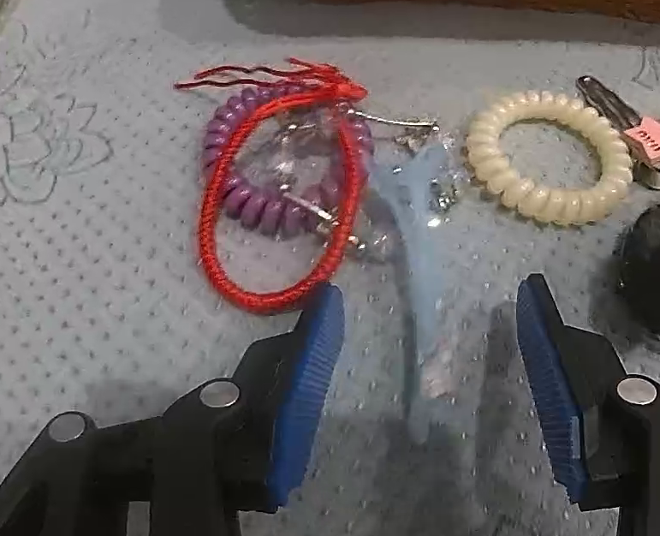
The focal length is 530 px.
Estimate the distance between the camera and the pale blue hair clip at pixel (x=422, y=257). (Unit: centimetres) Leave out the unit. 14.0
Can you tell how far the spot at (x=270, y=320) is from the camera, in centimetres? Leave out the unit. 13.4
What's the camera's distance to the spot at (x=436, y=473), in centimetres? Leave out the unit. 11.5
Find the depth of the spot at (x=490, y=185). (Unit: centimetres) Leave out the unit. 14.8
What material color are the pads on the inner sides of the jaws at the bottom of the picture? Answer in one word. Blue
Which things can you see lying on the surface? There's a red braided loop, a purple coiled hair tie, a cream coiled hair tie, a light blue clip-like item, a dark metal clip and part of a round black object.
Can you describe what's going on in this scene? A black gripper with blue ridged pads is open over a pale, dotted surface with a floral pattern on it. In front of it lie some small accessories, including coiled hair ties, a red braided loop and a light blue item. Parts of a dark clip and a round black object show at the right edge.
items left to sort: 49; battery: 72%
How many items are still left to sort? 49 items
